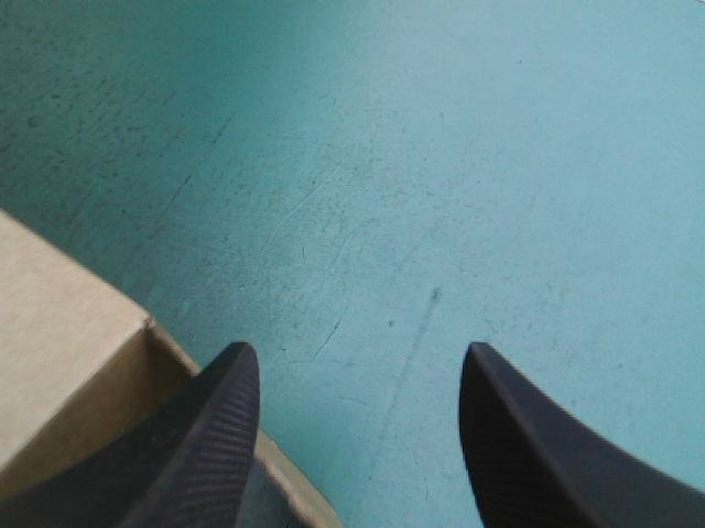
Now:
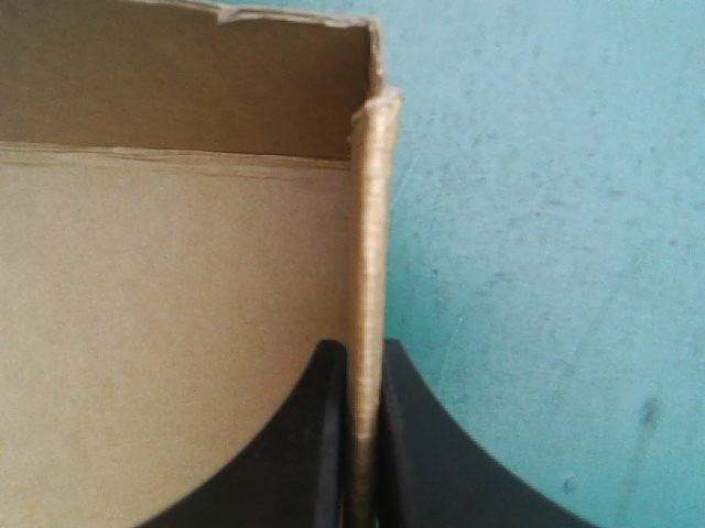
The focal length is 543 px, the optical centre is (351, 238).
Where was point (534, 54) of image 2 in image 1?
[398, 137]
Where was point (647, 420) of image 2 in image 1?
[434, 298]
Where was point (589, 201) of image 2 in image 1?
[415, 198]
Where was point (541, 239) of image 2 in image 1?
[393, 210]
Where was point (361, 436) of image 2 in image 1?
moved
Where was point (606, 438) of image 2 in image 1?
[412, 303]
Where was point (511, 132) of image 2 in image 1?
[385, 165]
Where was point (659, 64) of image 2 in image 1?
[449, 151]
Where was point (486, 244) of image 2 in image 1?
[368, 208]
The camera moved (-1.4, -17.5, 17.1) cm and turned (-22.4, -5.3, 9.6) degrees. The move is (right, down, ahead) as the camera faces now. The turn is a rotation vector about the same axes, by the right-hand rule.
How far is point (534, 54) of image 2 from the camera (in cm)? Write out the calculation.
Same point in image 1: (398, 137)
Lens distortion: small
Without the rotation = (398, 137) rotated by (22.4, 5.3, -9.6) degrees = (421, -129)
Shift in y = -129 - 54 = -183 px
Pixels from centre = -129 - 238 = -367 px
Depth = (focal length * move down - pixels from centre * move ahead) / shift = (543 * (-17.5) - (-367) * 17.1) / (-183) = (-9502.5 - (-6275.7)) / (-183) = -3226.8 / (-183) = 17.6 cm
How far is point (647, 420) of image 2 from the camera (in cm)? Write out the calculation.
Same point in image 1: (434, 298)
Lens distortion: small
Without the rotation = (434, 298) rotated by (22.4, 5.3, -9.6) degrees = (482, 61)
Shift in y = 61 - 420 = -359 px
Pixels from centre = 61 - 238 = -177 px
Depth = (focal length * move down - pixels from centre * move ahead) / shift = (543 * (-17.5) - (-177) * 17.1) / (-359) = (-9502.5 - (-3026.7)) / (-359) = -6475.8 / (-359) = 18.0 cm
